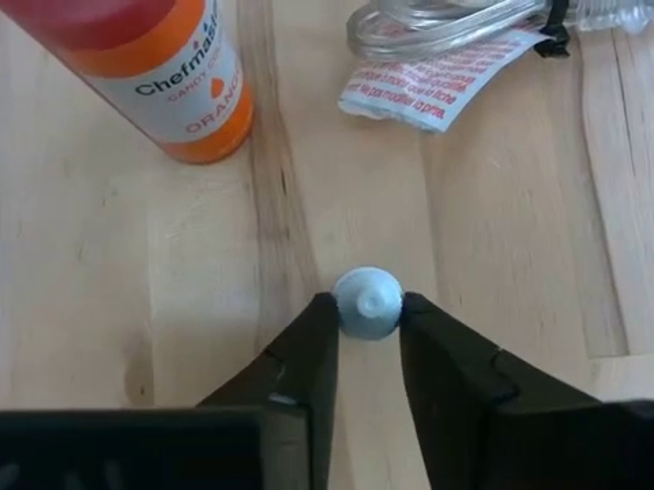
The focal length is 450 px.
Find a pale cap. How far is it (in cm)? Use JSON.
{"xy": [368, 298], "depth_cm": 10.4}
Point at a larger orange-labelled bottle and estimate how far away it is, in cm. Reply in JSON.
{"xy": [173, 82], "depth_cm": 9.1}
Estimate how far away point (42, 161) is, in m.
0.141
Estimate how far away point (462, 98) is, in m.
0.102
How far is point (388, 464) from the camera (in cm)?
13.0
